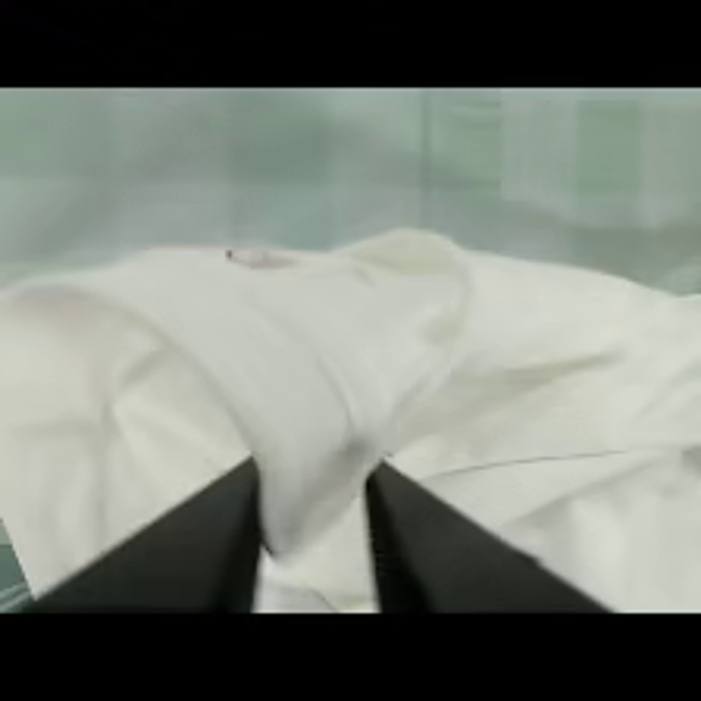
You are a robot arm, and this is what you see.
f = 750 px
distance from the surface at (133, 214) to the surface at (452, 233) is roughly 5 inches
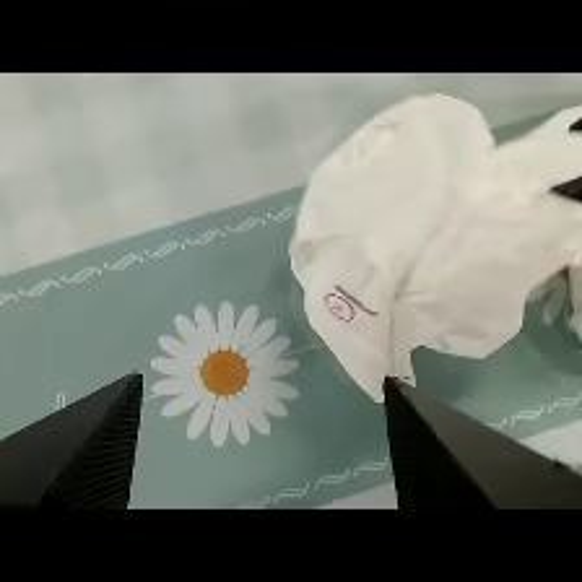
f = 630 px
distance from the surface at (263, 297) to the surface at (92, 281) is roughly 5 inches
